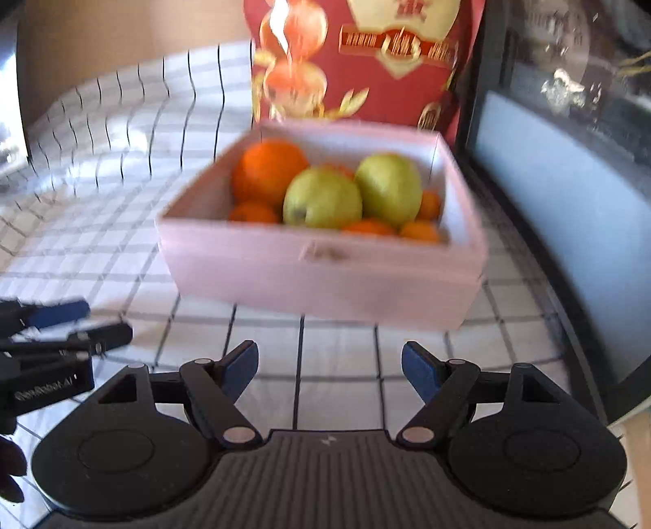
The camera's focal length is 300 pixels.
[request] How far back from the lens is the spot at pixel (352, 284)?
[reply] 6.9 inches from the camera.
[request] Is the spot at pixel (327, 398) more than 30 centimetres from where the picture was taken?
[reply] No
